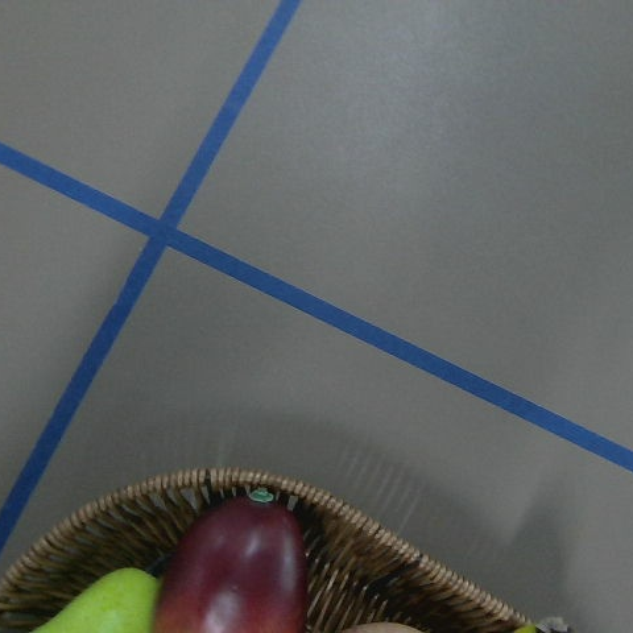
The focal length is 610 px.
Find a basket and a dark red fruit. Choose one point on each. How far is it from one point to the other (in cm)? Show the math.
Basket: at (369, 576), depth ≈ 29.9 cm
Dark red fruit: at (235, 579), depth ≈ 24.8 cm
Gap in the image plane ≈ 6.1 cm
Depth gap = 29.9 - 24.8 = 5.1 cm
Total distance = √(gap in the image plane² + depth gap²) = √(6.1² + 5.1²) = 8.0 cm
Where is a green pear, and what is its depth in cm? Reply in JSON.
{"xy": [118, 605], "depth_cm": 26.5}
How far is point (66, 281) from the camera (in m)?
0.317
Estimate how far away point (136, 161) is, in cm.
32.4
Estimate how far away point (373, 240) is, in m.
0.329
